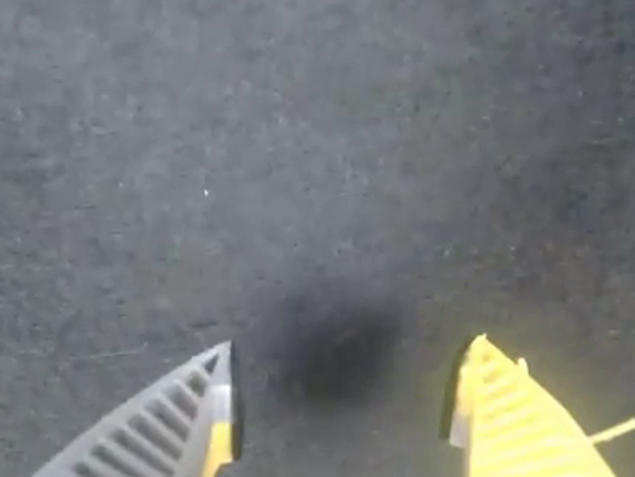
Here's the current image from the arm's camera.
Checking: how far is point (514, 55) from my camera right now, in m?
About 0.119 m.
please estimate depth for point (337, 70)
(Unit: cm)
About 12.0 cm.
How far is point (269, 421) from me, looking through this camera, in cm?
About 16.2 cm.
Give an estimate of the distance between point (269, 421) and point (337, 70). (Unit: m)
About 0.082 m.
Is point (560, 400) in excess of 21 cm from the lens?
No.
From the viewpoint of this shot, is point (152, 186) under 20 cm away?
Yes.
